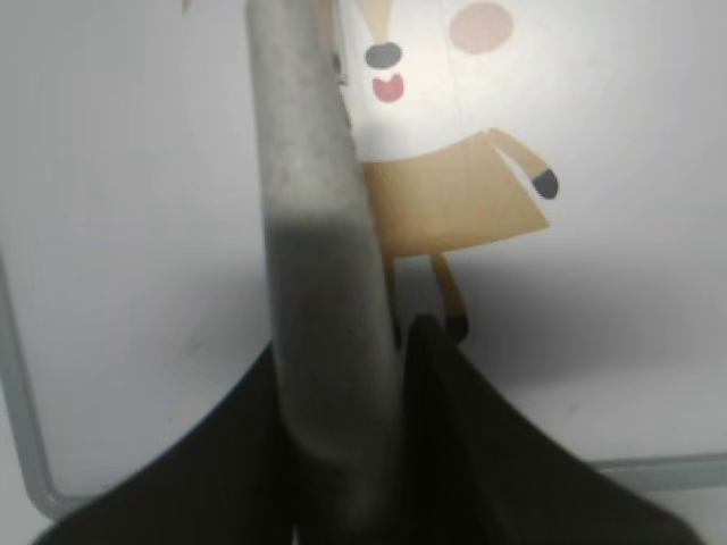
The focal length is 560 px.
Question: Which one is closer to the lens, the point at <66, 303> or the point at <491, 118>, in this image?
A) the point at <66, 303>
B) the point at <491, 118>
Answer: B)

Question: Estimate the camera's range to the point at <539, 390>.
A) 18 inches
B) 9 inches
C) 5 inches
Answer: C)

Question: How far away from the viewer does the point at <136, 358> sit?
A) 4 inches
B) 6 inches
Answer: B)

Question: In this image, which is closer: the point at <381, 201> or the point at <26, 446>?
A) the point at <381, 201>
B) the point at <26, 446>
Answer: A)

